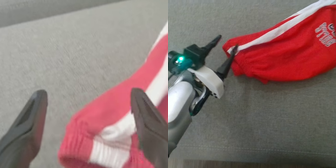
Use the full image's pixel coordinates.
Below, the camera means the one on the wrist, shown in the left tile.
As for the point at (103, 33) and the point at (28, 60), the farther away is the point at (103, 33).
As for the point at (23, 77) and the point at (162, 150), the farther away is the point at (23, 77).
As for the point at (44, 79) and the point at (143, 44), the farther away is the point at (143, 44).
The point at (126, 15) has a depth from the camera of 12.7 inches.
